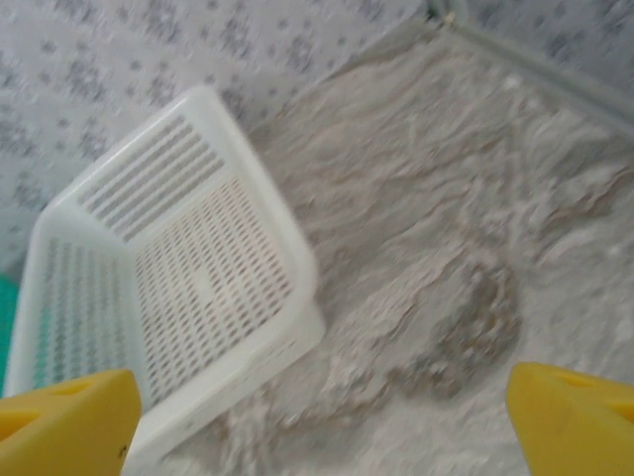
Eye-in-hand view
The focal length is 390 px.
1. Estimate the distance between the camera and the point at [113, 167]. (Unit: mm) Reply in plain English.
454 mm.
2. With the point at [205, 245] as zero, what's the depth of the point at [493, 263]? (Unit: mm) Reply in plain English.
-155 mm, approximately.
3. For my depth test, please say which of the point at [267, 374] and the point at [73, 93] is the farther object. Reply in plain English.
The point at [73, 93] sits farther back.
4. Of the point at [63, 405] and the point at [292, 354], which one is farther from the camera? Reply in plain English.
The point at [292, 354] is the more distant one.
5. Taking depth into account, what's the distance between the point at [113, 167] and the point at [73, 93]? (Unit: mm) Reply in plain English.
Roughly 99 mm in a straight line.
